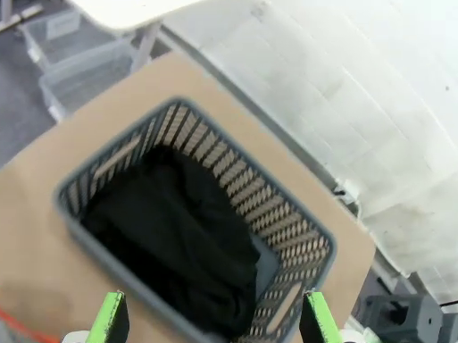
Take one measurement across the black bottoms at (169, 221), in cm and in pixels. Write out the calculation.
Physical span ≈ 22.3 cm
Edge pixels: (119, 174), (255, 301)
Span in pixels = sqrt((255 - 119)^2 + (301 - 174)^2) = 186 px
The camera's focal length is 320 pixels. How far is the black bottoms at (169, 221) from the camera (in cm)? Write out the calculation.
Distance from the camera = focal length * physical span / span in pixels = 320 * 22.3 / 186 = 38.4 cm
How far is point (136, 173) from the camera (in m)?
0.392
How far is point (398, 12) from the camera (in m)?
0.991
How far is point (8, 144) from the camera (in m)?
1.257
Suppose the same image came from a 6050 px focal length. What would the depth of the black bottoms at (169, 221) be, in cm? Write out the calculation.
Distance from the camera = focal length * physical span / span in pixels = 6050 * 22.3 / 186 = 725.3 cm
